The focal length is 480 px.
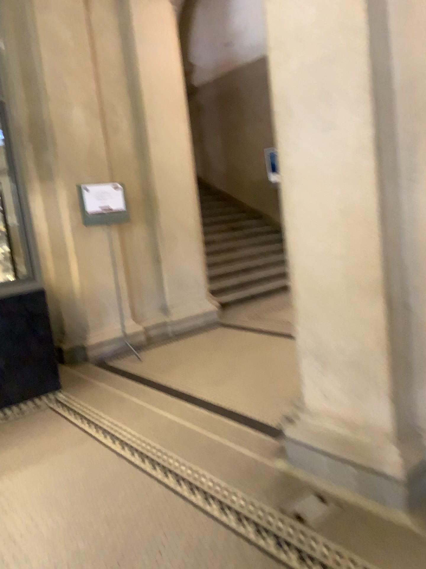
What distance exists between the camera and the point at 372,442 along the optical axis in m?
2.20

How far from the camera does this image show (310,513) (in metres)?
2.17

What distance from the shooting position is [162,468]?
8.91 ft

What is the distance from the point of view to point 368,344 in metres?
2.15

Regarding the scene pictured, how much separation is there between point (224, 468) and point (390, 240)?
1.52m

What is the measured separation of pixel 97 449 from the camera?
10.1ft

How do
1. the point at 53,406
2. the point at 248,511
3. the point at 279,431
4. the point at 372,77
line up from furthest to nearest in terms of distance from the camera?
the point at 53,406, the point at 279,431, the point at 248,511, the point at 372,77

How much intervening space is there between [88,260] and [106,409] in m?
1.82

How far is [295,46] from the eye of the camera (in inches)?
85.4

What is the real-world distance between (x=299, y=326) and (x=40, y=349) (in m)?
2.57

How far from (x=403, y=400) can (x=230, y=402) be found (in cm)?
165

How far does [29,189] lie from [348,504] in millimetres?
3460

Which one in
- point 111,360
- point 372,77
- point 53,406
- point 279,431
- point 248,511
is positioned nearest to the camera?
point 372,77

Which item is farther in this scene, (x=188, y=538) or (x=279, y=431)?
(x=279, y=431)

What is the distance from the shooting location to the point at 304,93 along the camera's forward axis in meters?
2.16

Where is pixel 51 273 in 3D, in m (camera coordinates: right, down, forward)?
(-1.70, -0.10, 4.98)

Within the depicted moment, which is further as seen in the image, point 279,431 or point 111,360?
point 111,360

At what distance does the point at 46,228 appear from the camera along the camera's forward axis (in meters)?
4.89

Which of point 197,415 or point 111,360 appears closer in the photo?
point 197,415

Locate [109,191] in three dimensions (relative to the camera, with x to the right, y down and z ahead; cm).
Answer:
(-106, -92, 478)

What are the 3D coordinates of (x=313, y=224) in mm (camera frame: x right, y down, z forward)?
(470, -277, 2260)

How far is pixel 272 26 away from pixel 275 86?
0.28 m

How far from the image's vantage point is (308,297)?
2359 millimetres
